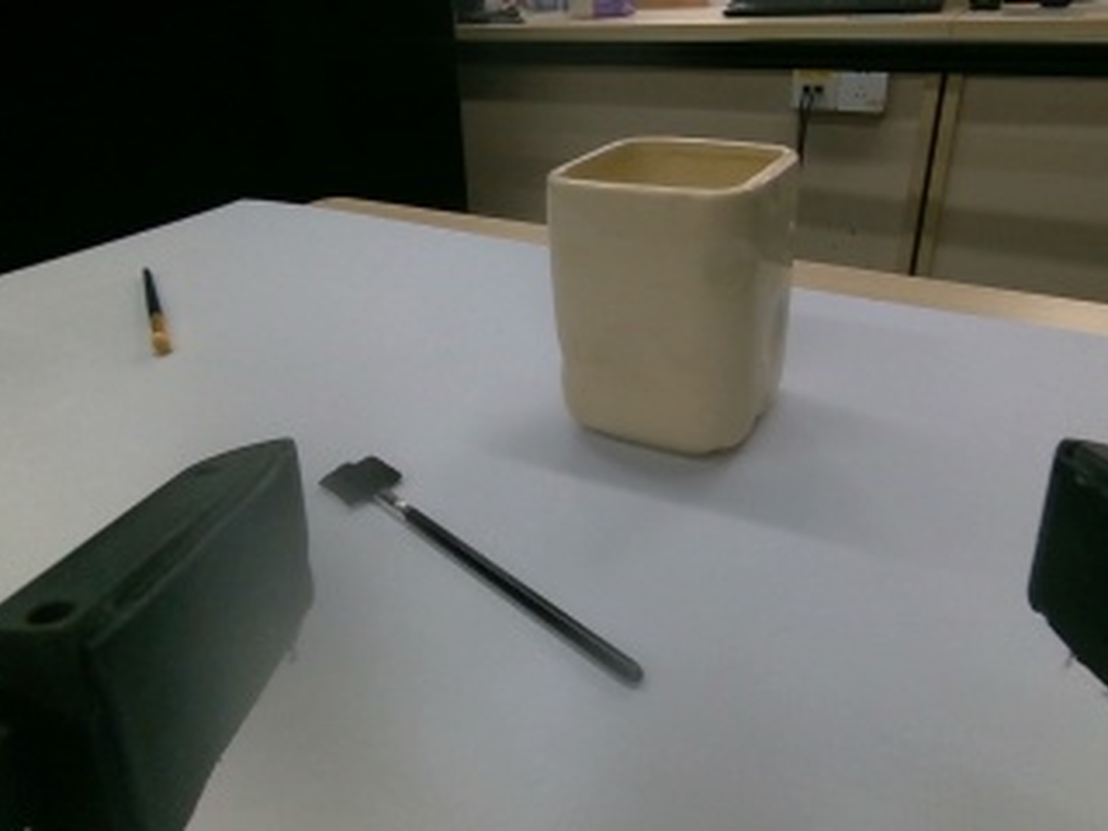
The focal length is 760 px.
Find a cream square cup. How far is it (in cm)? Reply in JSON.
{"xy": [669, 292], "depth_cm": 27.2}
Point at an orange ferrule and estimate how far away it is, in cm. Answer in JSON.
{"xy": [154, 313], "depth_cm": 46.0}
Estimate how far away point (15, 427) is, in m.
0.36
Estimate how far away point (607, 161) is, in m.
0.32
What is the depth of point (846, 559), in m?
0.26
